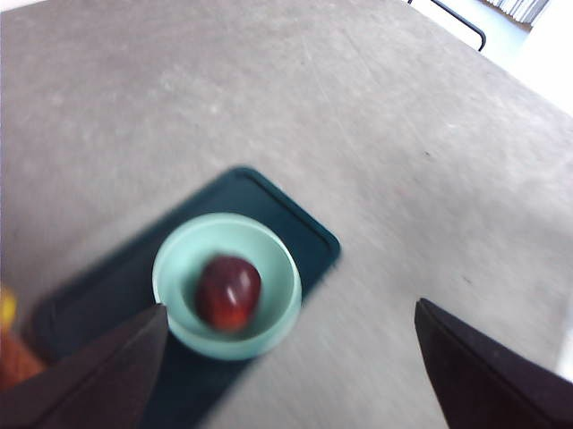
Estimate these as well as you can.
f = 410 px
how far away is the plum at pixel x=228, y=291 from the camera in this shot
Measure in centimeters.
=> Approximately 35.1 cm.
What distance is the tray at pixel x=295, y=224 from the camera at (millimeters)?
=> Approximately 462 mm.
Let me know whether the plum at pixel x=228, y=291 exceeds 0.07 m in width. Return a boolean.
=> False
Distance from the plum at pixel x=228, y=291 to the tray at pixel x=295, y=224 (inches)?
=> Approximately 5.4 in.
